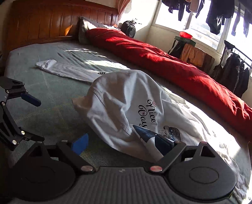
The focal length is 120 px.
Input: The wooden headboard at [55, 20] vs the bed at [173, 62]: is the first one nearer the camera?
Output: No.
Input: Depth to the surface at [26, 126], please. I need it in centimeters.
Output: About 20.8 centimeters.
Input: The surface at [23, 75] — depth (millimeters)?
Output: About 358 millimeters.
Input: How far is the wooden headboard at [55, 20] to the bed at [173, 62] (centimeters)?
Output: About 125.9 centimeters.
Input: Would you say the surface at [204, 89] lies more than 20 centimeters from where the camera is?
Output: Yes.
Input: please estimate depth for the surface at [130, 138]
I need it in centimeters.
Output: About 23.9 centimeters.
